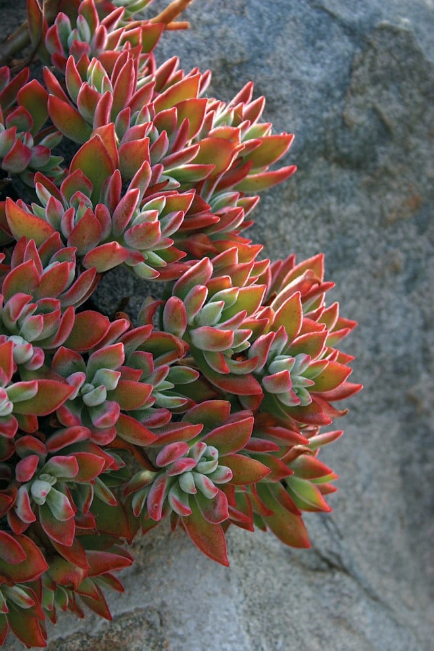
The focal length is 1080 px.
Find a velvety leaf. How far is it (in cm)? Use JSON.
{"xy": [93, 164], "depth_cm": 58.3}
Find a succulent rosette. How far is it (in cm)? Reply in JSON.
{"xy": [196, 473], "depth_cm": 56.6}
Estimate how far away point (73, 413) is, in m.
0.542
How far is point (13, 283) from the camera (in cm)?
53.7
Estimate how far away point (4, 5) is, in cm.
72.8
